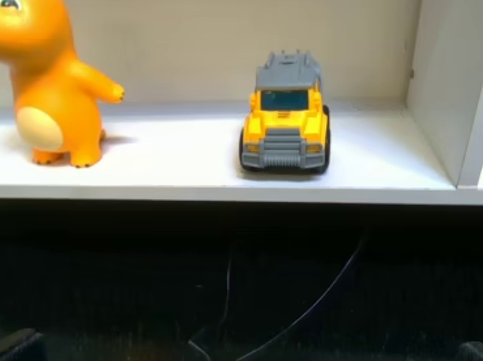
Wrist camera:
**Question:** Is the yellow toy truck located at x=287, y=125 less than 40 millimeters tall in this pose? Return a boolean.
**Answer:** False

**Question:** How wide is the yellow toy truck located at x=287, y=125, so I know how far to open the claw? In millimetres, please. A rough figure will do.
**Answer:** 55 millimeters.

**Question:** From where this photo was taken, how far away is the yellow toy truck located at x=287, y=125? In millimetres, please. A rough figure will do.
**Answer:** 281 millimeters.

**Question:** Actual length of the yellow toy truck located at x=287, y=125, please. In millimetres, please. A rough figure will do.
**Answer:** 82 millimeters.

